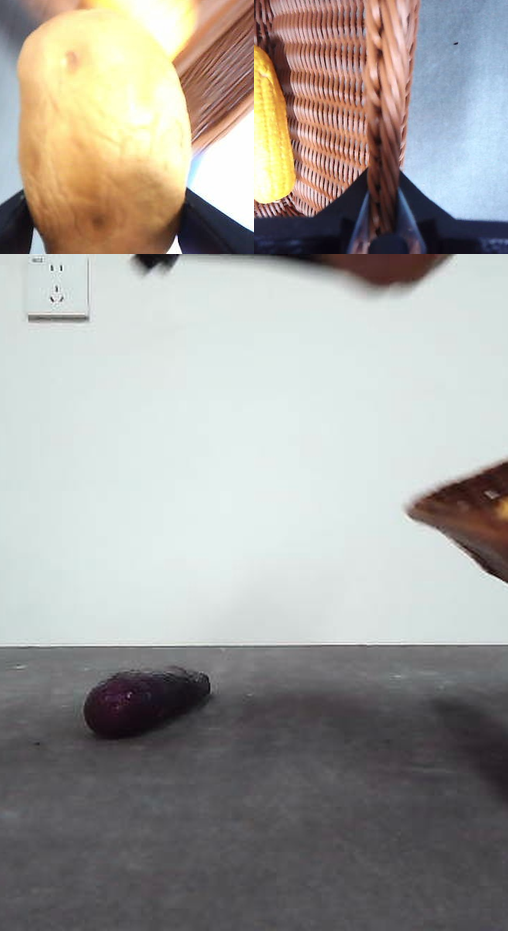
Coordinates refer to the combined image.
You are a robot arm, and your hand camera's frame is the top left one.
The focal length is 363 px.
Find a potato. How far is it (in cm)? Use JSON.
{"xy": [102, 147], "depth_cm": 10.0}
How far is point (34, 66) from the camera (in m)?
0.105
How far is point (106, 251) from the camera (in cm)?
11.5
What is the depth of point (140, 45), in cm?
10.8
